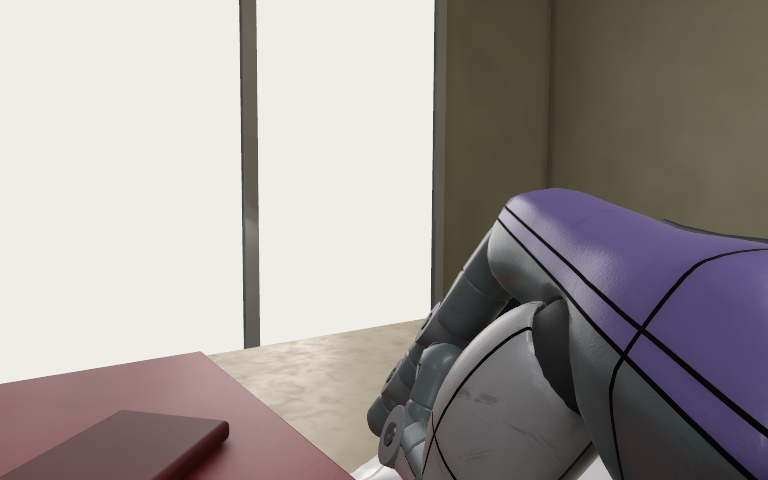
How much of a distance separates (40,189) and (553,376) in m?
1.623

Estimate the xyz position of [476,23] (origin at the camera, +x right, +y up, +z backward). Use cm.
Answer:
(43.8, 102.4, -233.3)

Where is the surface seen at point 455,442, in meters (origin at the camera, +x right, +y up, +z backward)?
(0.013, -0.038, -0.092)

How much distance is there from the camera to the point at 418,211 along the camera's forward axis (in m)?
2.175

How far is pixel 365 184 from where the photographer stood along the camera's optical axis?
6.565 ft

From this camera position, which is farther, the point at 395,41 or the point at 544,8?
the point at 544,8

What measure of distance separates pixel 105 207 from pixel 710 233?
5.372 ft

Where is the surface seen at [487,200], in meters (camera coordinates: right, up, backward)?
(0.514, 0.196, -2.449)

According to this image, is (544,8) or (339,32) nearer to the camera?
(339,32)

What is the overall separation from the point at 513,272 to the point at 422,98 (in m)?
2.135

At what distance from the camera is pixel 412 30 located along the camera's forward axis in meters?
2.096

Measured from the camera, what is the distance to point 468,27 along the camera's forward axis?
7.558ft

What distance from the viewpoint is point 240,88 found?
167.6 centimetres

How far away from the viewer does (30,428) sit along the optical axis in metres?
0.304

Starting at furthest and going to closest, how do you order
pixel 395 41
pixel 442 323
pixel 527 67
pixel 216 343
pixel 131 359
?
pixel 527 67
pixel 395 41
pixel 216 343
pixel 131 359
pixel 442 323

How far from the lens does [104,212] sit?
1.461 meters

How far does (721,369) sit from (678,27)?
2612mm

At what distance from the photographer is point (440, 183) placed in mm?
2204

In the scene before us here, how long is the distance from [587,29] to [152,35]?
6.705 ft

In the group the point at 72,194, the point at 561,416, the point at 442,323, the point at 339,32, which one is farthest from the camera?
the point at 339,32

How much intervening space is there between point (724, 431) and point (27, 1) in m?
1.745

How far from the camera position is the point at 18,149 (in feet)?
4.371

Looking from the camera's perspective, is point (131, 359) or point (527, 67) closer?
point (131, 359)
